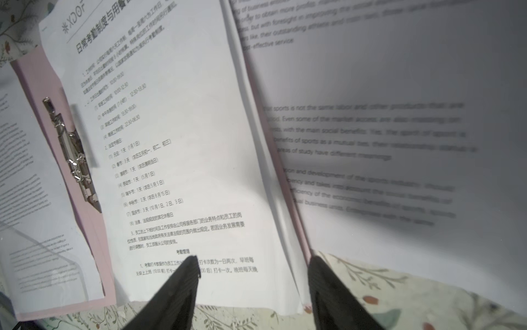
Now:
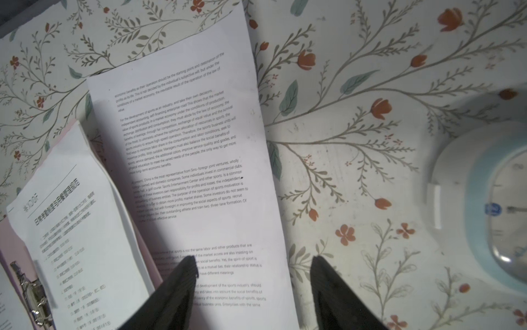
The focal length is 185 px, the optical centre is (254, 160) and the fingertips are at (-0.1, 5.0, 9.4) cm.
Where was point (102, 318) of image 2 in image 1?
[158, 185]
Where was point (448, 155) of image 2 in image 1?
out of view
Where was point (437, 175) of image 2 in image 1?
out of view
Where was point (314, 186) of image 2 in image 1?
out of view
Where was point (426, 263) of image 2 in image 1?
out of view
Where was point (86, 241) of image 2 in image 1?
[150, 73]
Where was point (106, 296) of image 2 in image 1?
[169, 156]
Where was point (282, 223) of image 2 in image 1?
out of view
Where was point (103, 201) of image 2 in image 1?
[193, 5]
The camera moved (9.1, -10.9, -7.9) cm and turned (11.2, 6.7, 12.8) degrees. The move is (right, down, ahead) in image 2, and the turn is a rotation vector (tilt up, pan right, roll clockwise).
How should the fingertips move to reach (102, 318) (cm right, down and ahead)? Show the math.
Same point in image 1: (158, 185)
Lens distortion: small, but non-square pixels can throw off triangulation
Depth by eye ≈ 23.0 cm
Right of the camera ≈ -18.9 cm
Down from the camera ≈ 18.4 cm
Offset = (right, down, depth) − fingertips = (-18.9, 18.4, 23.0) − (-0.1, 5.0, 9.4) = (-18.8, 13.4, 13.6) cm
Between the fingers? no
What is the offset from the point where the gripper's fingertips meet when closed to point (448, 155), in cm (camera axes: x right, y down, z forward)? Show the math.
Same point in image 1: out of view, so can't triangulate
Depth by eye ≈ 13.0 cm
Right of the camera = (x − centre x) × depth / focal length = (448 − 254) × 13.0 / 185 = 13.6 cm
Down from the camera = (y − centre y) × depth / focal length = (155 − 160) × 13.0 / 185 = -0.4 cm
Offset = (right, down, depth) − fingertips = (13.6, -0.4, 13.0) − (-0.1, 5.0, 9.4) = (13.7, -5.4, 3.6) cm
Between the fingers? no
